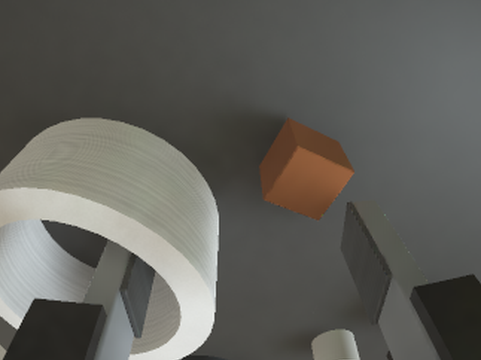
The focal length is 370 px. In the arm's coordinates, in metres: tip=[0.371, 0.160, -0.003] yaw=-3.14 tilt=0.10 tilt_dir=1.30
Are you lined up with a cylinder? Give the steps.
Cylinder: pixel (335, 354)
Where the gripper would land: (248, 201)
Gap right in the image ≈ 0.050 m
Gap up in the image ≈ -0.103 m
Image right, in the arm's axes = (cos(yaw), sin(yaw)) = (cos(-3.14), sin(-3.14)) = (-1.000, -0.002)
Image up, in the arm's axes = (-sin(yaw), cos(yaw)) = (0.002, -1.000)
Move = gap right × image right + gap up × image up = 0.050 × (-1.000, -0.002) + (-0.103) × (0.002, -1.000) = (-0.050, 0.103) m
New position = tip + move = (0.371, 0.160) + (-0.050, 0.103) = (0.321, 0.263) m
Length of the move = √((-0.050)² + 0.103²) = 0.114 m
Lined up (within 0.02 m)? 0.114 ≥ 0.02, so no
